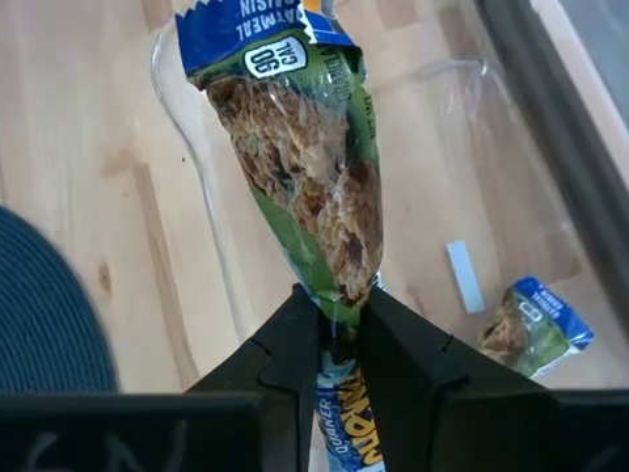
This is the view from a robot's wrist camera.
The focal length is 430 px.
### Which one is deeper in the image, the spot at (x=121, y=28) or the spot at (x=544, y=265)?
I think the spot at (x=121, y=28).

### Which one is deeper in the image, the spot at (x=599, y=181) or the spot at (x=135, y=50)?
I think the spot at (x=135, y=50).

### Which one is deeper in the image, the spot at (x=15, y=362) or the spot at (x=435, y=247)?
I think the spot at (x=15, y=362).

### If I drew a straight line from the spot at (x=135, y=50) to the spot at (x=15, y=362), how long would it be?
approx 23.0cm

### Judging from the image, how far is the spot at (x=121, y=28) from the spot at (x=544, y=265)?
About 32.4cm, straight-line.

